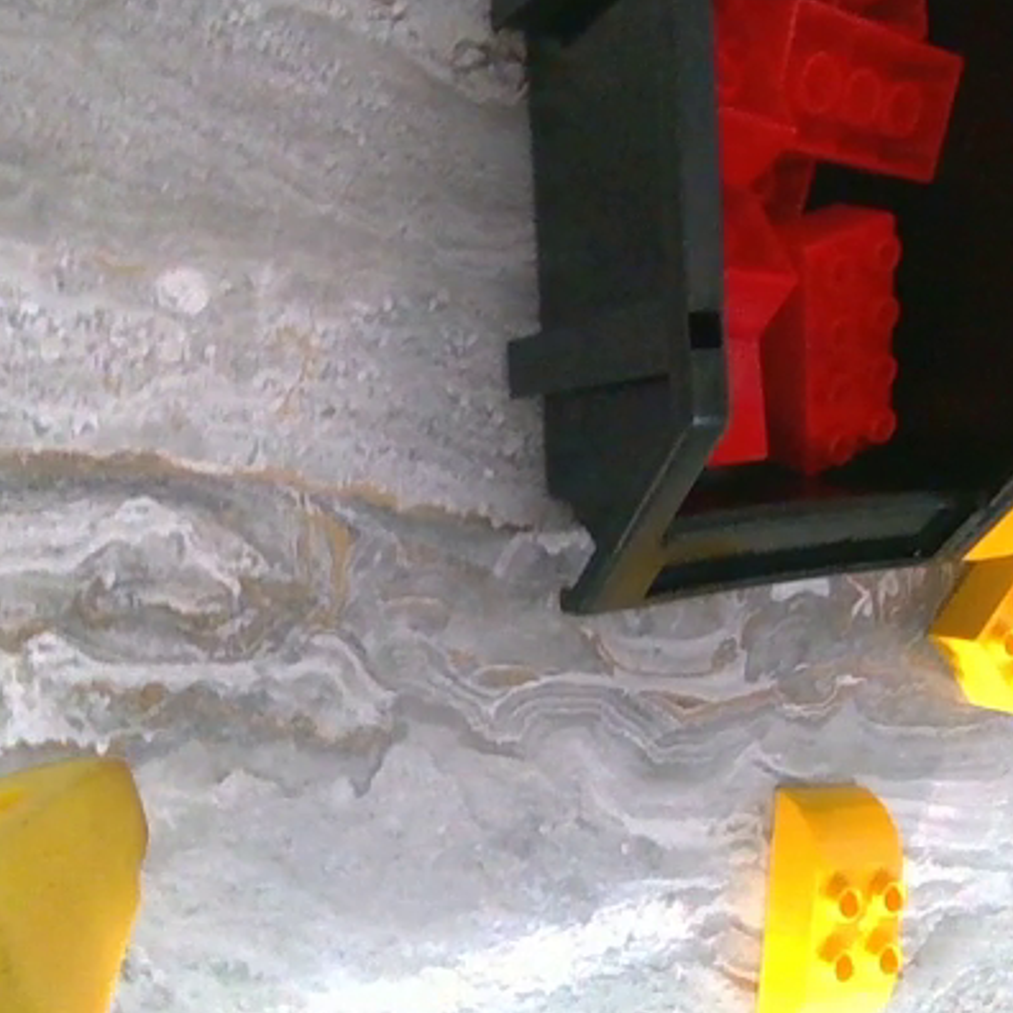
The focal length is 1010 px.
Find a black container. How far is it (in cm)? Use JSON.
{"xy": [1001, 338], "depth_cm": 24.6}
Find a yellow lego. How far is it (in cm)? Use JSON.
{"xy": [830, 965], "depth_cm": 25.7}
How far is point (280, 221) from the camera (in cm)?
22.2
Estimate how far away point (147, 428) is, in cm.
20.7
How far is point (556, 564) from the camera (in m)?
0.25
